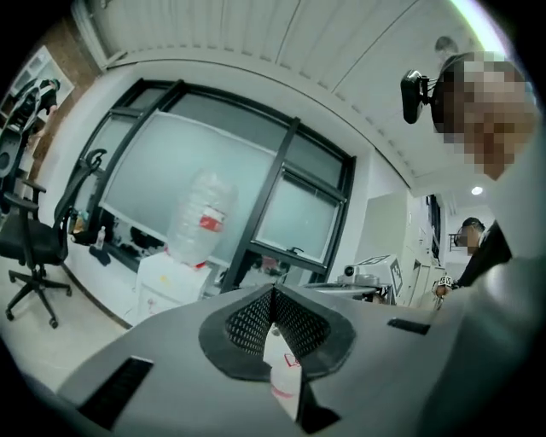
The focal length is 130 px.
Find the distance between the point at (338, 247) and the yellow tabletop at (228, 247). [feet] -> Not found.
